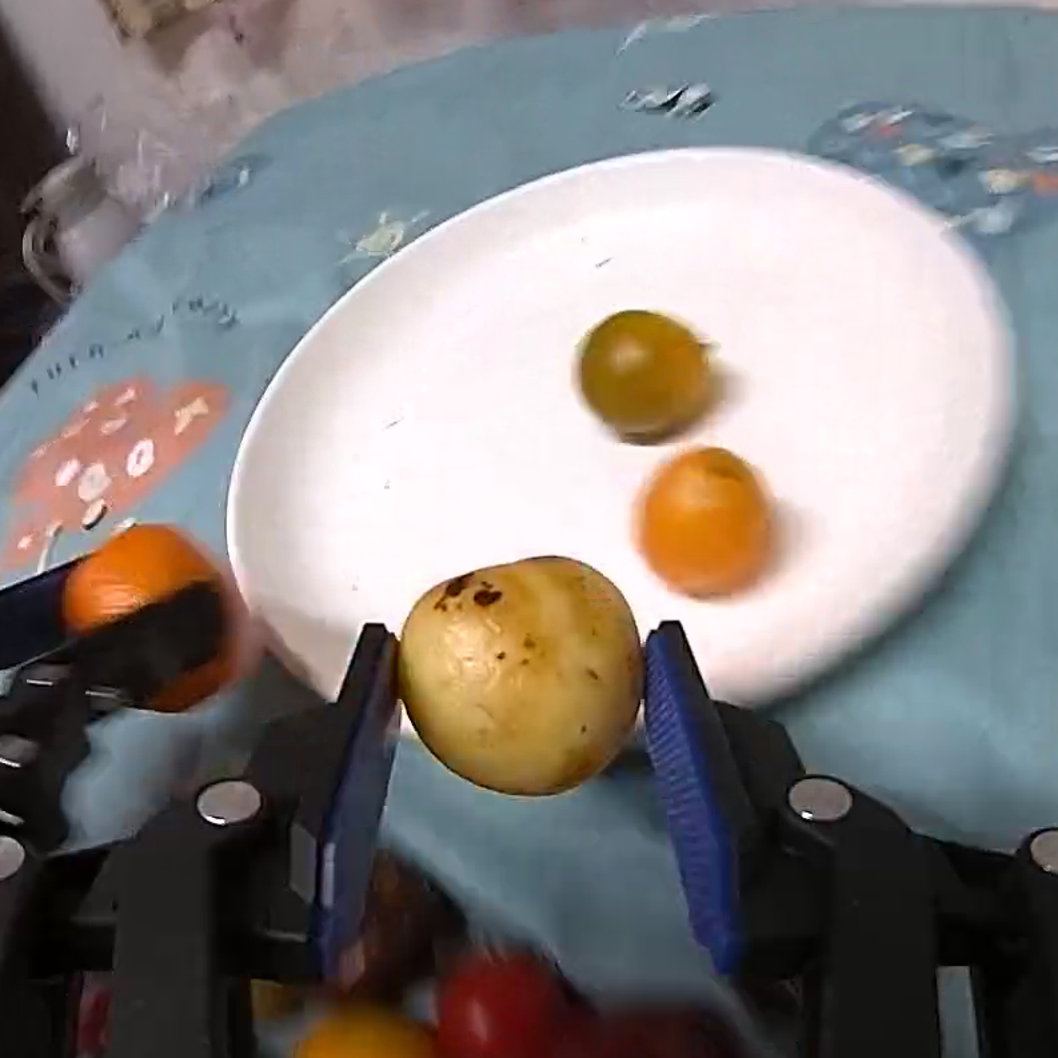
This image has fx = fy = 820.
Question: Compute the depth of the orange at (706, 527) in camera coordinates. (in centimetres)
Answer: 19.7 cm

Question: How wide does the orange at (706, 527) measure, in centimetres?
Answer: 3.4 cm

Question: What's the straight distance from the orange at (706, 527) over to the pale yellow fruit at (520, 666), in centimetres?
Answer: 10.3 cm

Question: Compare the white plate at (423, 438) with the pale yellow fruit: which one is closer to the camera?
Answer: The pale yellow fruit

